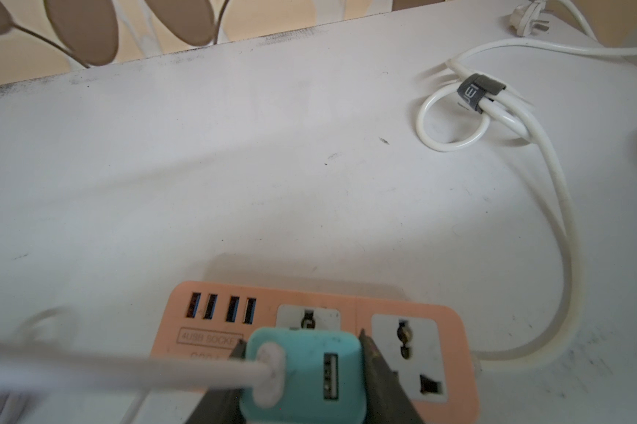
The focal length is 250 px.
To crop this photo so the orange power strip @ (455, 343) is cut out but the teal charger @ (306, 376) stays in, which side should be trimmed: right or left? right
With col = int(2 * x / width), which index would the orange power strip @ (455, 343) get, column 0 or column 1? column 1
